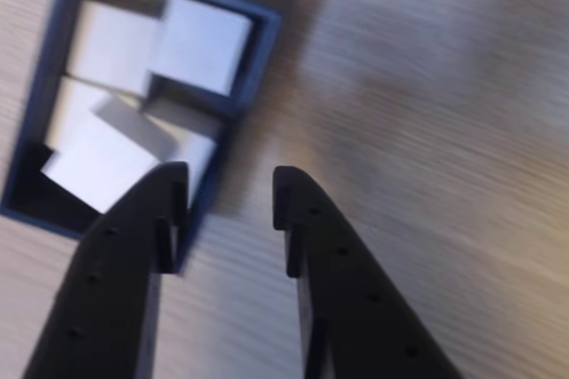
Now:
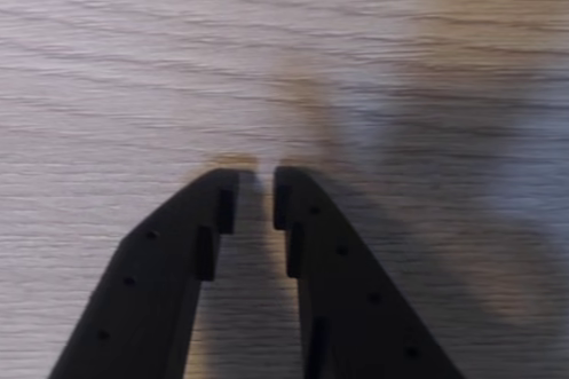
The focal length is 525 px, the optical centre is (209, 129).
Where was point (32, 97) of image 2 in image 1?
out of view
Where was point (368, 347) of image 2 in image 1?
on the gripper
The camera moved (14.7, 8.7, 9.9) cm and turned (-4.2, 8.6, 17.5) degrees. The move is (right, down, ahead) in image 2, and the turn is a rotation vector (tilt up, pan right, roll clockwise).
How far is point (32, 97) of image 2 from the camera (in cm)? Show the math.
Match in image 1: out of view, so can't triangulate
Estimated depth ≈ 12.0 cm
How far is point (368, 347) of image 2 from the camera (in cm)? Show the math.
Match in image 1: it moves with the camera, so can't triangulate
Estimated depth ≈ 7.1 cm
